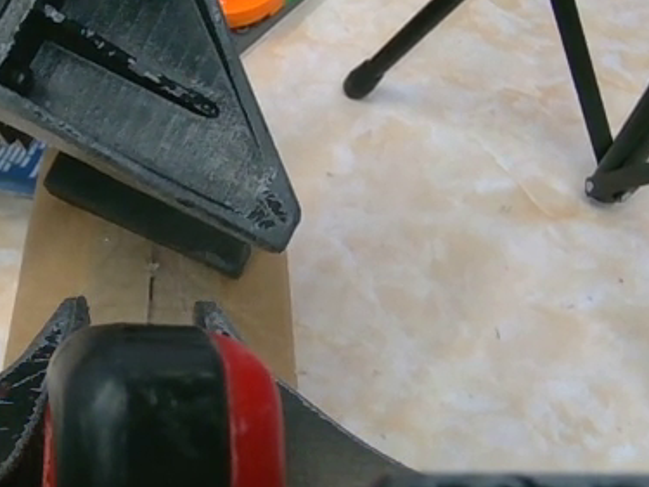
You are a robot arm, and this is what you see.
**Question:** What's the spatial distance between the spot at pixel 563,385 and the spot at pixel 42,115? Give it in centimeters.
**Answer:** The distance is about 31.2 centimeters.

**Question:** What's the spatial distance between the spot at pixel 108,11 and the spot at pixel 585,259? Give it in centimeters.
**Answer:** The distance is about 33.9 centimeters.

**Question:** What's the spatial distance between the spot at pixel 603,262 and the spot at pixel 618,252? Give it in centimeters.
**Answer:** The distance is about 1.3 centimeters.

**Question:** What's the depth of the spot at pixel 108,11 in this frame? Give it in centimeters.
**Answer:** It's about 16.8 centimeters away.

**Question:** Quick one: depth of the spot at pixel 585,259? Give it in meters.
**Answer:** 0.443 meters from the camera.

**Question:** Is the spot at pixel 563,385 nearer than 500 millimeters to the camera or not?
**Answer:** yes

